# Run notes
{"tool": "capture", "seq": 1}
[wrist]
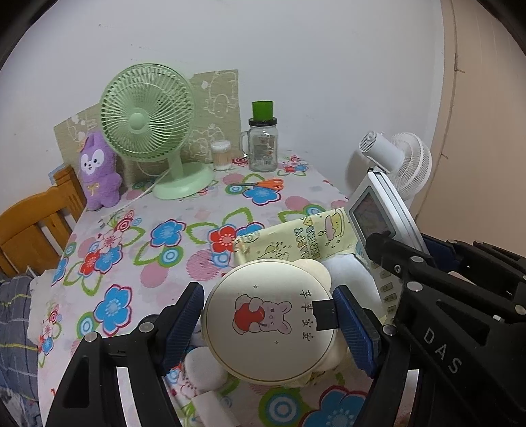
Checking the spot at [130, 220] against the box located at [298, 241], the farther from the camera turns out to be the spot at [130, 220].
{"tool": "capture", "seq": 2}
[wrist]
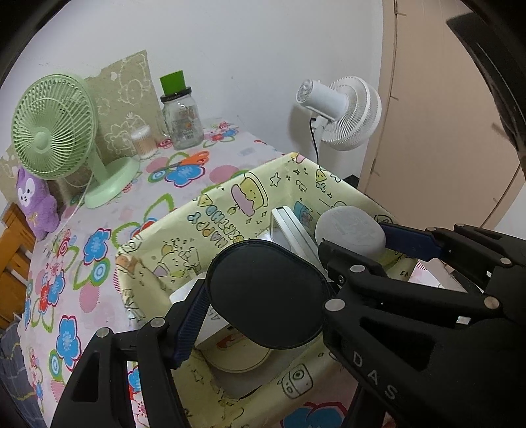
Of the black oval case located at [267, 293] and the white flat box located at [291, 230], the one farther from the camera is the white flat box.
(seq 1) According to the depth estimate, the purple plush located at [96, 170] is 41.6 cm from the camera.
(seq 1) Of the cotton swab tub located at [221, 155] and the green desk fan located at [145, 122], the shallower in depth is the green desk fan.
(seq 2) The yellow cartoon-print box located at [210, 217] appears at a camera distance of 17.2 cm.
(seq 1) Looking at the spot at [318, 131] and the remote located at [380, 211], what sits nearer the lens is the remote located at [380, 211].
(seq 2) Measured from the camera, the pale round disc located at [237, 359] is 15.0 cm away.
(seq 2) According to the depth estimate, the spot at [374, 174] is 112.0 cm from the camera.
